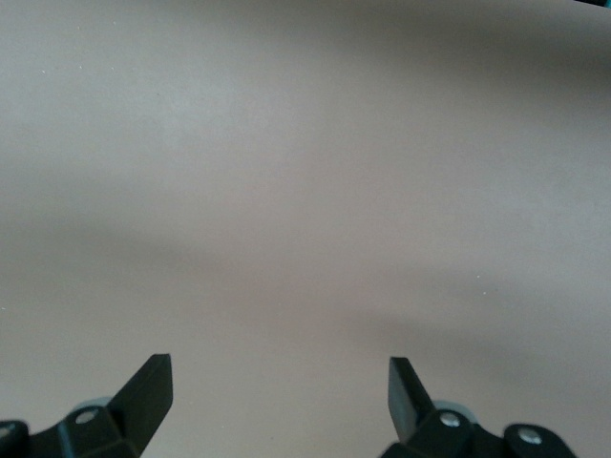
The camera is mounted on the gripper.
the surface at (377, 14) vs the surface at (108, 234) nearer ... The surface at (377, 14).
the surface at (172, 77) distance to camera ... 47.6cm.
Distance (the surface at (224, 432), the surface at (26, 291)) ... 35.6cm.
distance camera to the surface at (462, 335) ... 47.6cm.
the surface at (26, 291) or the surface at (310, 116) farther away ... The surface at (26, 291).
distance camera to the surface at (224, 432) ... 52.9cm.
